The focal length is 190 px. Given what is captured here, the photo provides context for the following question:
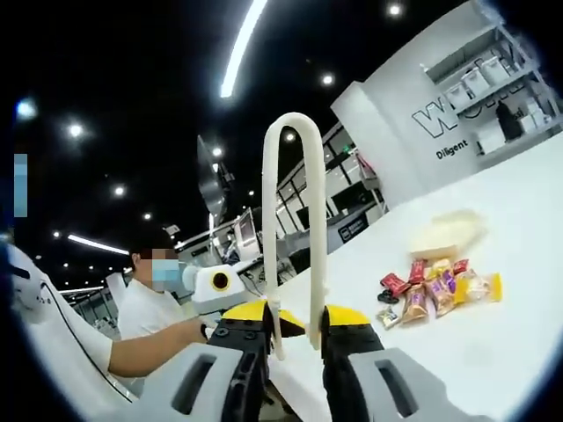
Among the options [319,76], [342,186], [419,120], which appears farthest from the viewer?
[342,186]

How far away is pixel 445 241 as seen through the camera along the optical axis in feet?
1.025

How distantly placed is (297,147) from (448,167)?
340.2 centimetres

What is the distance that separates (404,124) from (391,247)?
99.81 inches

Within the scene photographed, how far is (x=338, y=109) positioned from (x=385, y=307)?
3.169 m

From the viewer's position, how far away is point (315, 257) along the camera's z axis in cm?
8.8

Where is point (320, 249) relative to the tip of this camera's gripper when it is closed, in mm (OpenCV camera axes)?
(2, -41, -41)

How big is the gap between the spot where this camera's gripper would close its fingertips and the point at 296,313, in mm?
319

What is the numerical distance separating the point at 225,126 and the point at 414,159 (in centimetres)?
293.9

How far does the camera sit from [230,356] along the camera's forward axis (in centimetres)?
5.0

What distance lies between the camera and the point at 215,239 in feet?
17.383

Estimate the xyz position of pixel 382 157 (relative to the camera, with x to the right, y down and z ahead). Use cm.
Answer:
(131.7, -91.7, 240.6)

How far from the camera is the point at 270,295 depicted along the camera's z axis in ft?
0.302

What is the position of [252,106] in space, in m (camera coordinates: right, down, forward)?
(-0.613, -1.749, 2.442)

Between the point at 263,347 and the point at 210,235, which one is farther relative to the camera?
the point at 210,235

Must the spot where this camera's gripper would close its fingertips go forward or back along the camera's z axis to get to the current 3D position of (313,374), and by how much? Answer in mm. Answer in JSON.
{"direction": "forward", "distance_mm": 52}

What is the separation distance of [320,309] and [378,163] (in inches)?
112.63

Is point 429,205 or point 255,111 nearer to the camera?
point 429,205

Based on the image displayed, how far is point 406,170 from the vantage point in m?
2.168

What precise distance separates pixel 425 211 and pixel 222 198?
0.937 metres

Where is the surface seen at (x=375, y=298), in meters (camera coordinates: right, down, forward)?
(0.153, 0.146, 0.300)

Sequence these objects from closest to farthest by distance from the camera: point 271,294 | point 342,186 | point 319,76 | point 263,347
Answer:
point 263,347 < point 271,294 < point 319,76 < point 342,186

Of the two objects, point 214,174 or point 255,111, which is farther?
point 255,111

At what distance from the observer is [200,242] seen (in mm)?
5213

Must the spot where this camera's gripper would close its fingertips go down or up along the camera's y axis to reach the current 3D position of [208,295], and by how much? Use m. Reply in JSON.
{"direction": "down", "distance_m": 0.046}

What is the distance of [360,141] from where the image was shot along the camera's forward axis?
102.32 inches

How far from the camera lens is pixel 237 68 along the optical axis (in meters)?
1.307
